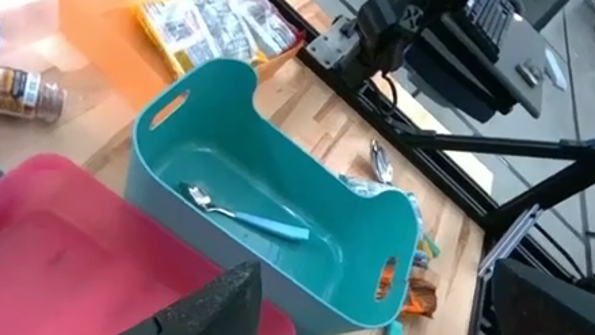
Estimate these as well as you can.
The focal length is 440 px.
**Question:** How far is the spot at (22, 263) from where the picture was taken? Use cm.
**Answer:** 36.4

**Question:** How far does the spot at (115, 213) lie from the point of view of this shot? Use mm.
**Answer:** 379

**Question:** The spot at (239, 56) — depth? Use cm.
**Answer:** 57.4

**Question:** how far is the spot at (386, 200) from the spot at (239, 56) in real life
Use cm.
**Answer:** 26.0

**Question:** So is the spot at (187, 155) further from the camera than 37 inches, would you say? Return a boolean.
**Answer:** False

